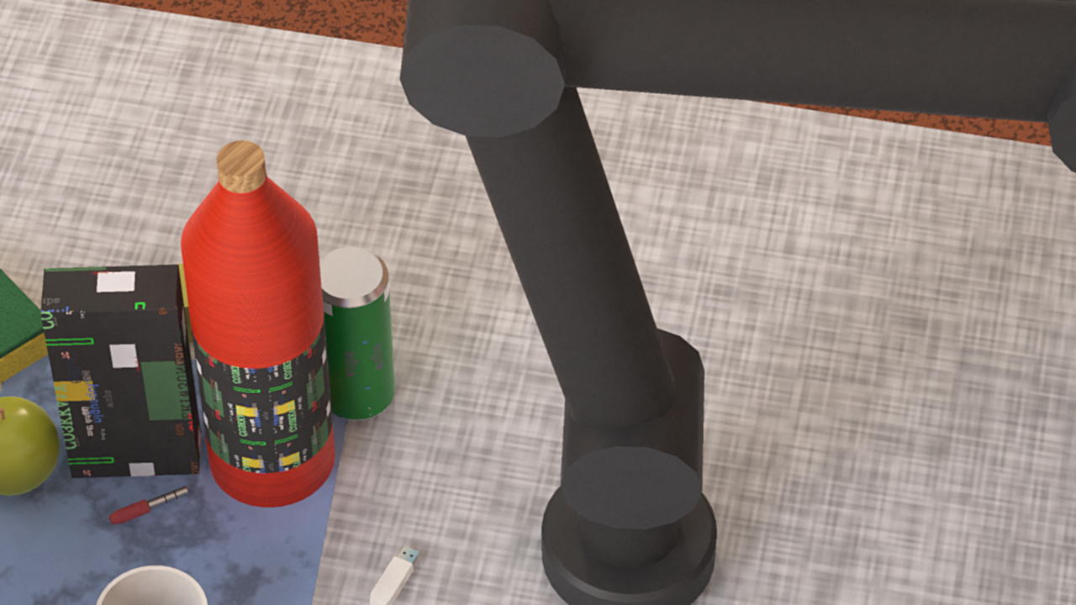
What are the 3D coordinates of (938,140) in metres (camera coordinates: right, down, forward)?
(0.304, -0.123, 2.408)

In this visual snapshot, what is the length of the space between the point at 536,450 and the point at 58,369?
342 millimetres

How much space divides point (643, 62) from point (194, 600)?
52.6 cm

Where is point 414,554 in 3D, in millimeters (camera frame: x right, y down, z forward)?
(-84, 171, 2156)

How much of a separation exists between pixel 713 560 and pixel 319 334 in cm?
30.7

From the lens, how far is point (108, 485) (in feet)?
7.217

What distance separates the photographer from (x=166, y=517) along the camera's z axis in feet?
7.161

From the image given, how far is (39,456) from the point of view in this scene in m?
2.159

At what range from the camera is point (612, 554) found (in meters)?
2.106

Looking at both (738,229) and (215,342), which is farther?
(738,229)

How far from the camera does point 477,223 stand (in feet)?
7.725

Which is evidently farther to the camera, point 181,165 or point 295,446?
point 181,165

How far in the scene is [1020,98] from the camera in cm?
177.4

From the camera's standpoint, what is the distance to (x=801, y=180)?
238.2 cm

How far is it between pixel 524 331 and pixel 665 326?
10.2 cm

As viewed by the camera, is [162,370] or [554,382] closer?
[162,370]

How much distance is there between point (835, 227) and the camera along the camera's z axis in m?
2.352
